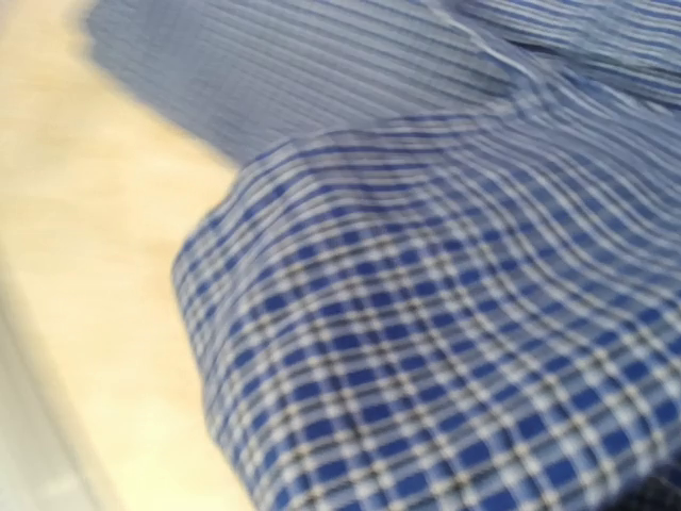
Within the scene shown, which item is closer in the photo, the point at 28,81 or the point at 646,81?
the point at 646,81

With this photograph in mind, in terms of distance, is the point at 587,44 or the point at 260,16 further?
the point at 260,16

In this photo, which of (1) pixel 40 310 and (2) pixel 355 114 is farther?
(1) pixel 40 310

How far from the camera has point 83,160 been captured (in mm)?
365

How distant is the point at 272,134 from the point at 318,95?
0.031 metres

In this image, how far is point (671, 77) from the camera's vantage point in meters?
0.184

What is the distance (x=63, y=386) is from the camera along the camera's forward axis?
316mm

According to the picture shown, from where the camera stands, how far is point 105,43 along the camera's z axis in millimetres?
393

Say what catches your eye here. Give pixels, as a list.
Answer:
- checked cloth (447, 351)

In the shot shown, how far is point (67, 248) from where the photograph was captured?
1.140 feet

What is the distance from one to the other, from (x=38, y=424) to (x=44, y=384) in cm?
2.6

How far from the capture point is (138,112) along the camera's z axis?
0.345m

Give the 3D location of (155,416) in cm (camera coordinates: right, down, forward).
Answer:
(-9.5, 8.5, 27.2)

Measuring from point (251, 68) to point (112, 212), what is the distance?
0.128m

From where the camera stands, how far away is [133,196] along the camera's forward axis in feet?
1.063

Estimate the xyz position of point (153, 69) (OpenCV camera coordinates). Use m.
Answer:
(-0.123, -0.126, 0.346)

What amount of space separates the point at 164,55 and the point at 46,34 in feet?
0.695

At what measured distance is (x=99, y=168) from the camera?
1.153 ft
